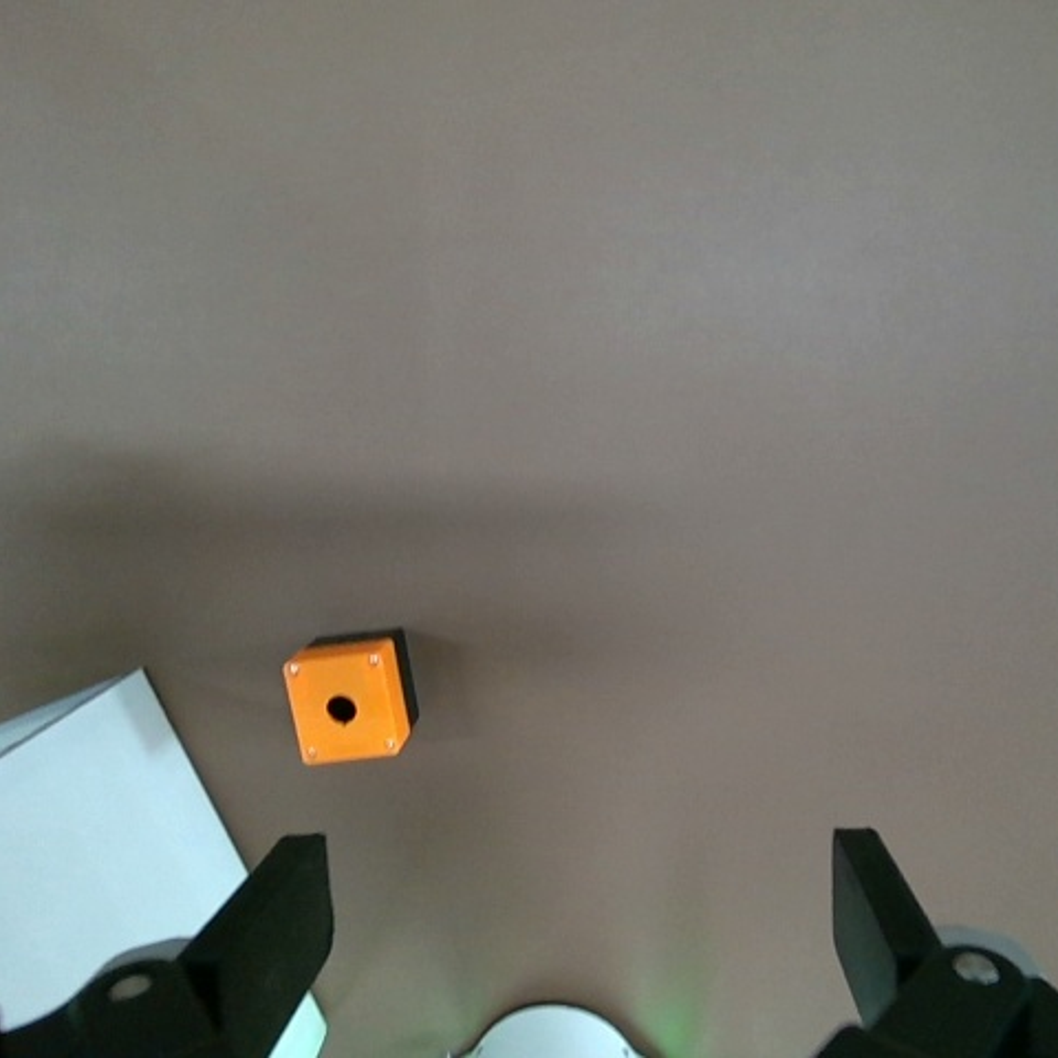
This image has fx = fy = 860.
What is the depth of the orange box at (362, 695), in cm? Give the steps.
Physical size ≈ 8.7 cm
Endpoints: (291, 706), (413, 688)
Size in the image = √((413 − 291)² + (706 − 688)²) = 123 px
Distance = focal length × physical size ÷ size in the image = 860 × 8.7 ÷ 123 = 60.8 cm
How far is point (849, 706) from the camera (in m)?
0.679
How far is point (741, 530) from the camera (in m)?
0.652
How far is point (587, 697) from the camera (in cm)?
67.8
